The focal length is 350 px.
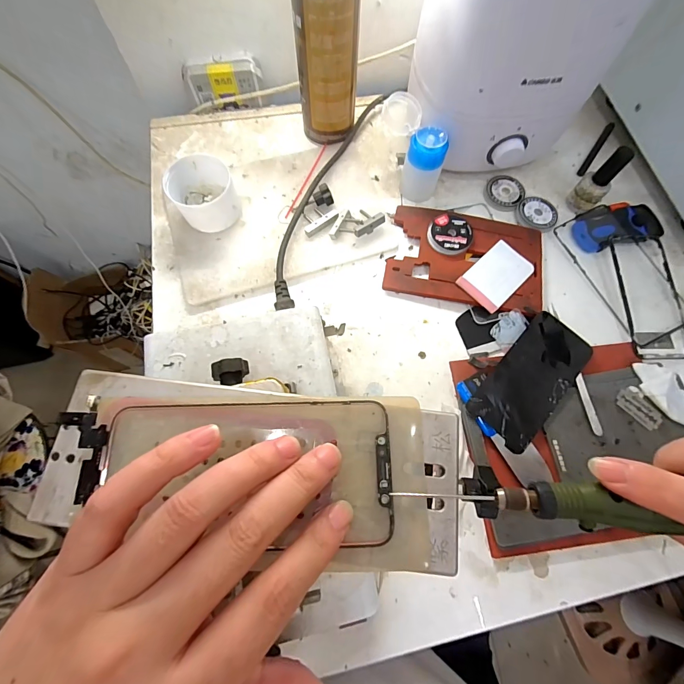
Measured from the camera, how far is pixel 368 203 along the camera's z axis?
405 mm

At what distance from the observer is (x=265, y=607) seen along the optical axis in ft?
0.424

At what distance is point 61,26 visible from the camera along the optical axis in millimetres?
503

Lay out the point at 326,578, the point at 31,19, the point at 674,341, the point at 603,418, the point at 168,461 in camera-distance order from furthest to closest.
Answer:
the point at 31,19, the point at 674,341, the point at 603,418, the point at 326,578, the point at 168,461

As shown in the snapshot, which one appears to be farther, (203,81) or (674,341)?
(203,81)

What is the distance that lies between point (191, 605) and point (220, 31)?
20.75 inches

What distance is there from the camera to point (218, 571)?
0.419ft

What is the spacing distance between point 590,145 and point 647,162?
2.71 inches

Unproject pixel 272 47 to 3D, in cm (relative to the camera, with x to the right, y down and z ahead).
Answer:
(-8.2, -35.3, 40.5)

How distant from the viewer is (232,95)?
0.434 meters

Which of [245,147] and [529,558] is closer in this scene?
[529,558]

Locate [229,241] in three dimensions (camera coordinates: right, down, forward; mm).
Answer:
(-123, -112, 384)

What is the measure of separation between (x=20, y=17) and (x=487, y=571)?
866 mm

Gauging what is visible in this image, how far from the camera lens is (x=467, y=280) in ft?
1.205

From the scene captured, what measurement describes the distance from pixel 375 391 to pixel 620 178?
42.3 cm

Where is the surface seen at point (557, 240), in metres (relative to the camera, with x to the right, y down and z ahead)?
(0.249, -0.118, 0.393)

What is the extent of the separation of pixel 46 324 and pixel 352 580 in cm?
111.0

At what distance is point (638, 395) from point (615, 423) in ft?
0.128

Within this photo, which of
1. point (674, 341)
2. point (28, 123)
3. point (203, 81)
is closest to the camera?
point (674, 341)

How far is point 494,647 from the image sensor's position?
2.938ft

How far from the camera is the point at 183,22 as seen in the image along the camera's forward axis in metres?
0.379

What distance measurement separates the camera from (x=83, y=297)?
1.025 m

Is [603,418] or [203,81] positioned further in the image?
[203,81]
